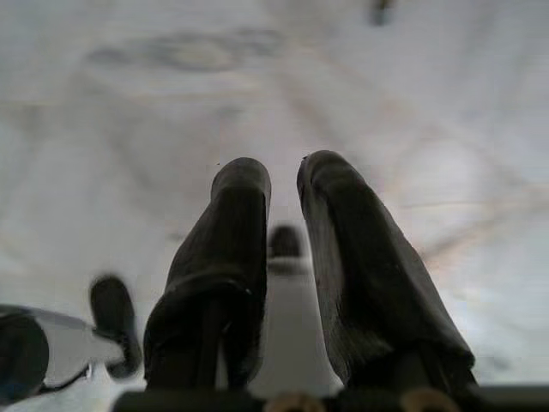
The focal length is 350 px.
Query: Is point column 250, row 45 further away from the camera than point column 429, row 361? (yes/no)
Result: Yes.
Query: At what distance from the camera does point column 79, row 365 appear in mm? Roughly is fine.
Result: 386 millimeters.
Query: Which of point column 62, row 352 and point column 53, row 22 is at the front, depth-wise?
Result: Point column 62, row 352.
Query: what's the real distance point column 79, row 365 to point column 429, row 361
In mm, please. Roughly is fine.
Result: 426 millimeters.
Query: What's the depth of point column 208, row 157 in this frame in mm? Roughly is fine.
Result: 649 millimeters.
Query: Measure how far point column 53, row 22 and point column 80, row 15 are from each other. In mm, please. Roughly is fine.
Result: 66 millimeters.
